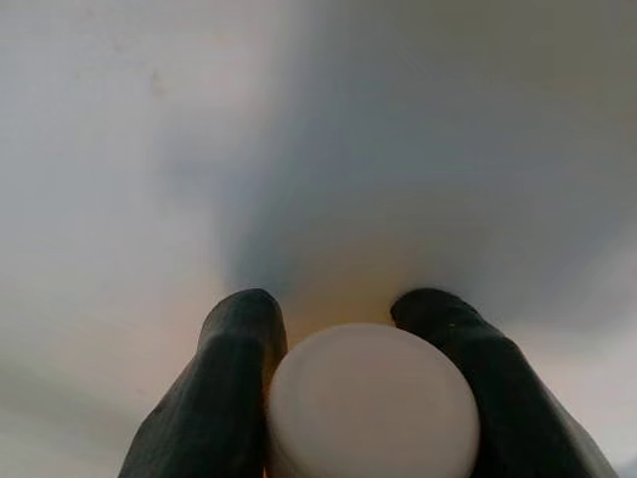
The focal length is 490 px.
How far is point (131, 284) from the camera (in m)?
0.105
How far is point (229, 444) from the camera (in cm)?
6.0
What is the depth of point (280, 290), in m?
0.104
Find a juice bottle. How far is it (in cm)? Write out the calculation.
Location: (368, 439)
Edge pixels: (270, 452), (475, 458)
Span in pixels = √((475 - 270)² + (458 - 452)²) = 205 px
Physical span ≈ 2.6 cm
Distance = focal length × physical span / span in pixels = 490 × 2.6 / 205 = 6.2 cm
